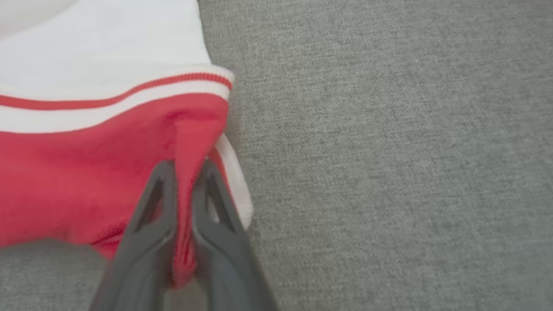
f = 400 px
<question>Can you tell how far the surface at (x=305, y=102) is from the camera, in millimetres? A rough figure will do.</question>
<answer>145 mm.</answer>
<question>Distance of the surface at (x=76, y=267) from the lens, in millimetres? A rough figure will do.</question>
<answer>113 mm.</answer>
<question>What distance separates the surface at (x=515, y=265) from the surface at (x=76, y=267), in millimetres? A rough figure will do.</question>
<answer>122 mm.</answer>
